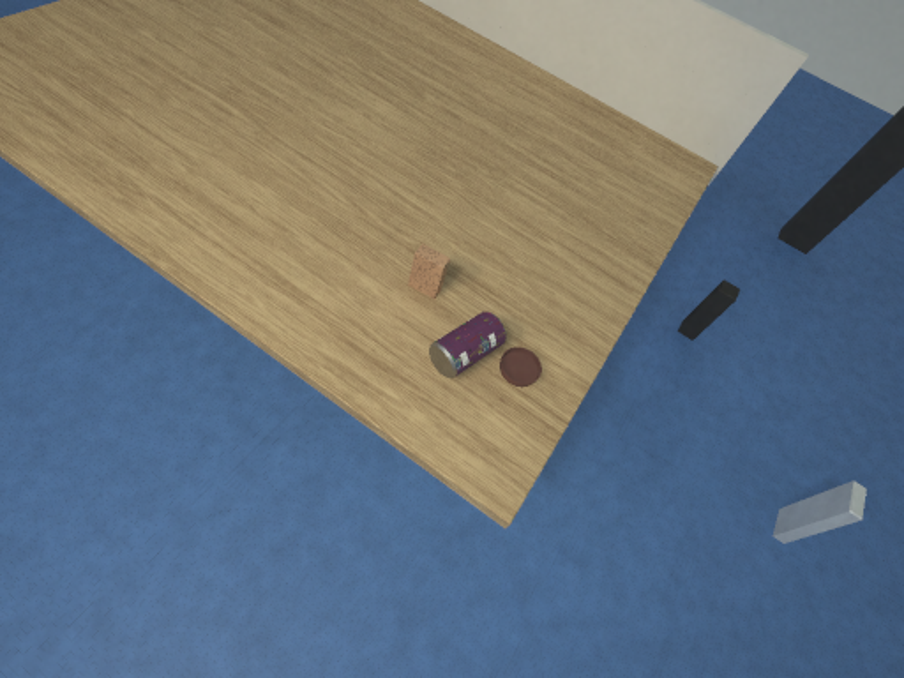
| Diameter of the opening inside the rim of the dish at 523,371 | 0.070 m |
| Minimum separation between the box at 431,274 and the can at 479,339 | 0.085 m |
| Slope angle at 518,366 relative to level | 1 deg |
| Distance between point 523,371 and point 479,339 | 0.111 m |
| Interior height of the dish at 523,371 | 0.011 m |
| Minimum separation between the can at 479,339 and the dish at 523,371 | 0.013 m |
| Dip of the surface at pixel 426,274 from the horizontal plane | 90 deg |
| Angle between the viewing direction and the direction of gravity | 35 deg |
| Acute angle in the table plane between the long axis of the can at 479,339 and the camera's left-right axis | 41 deg |
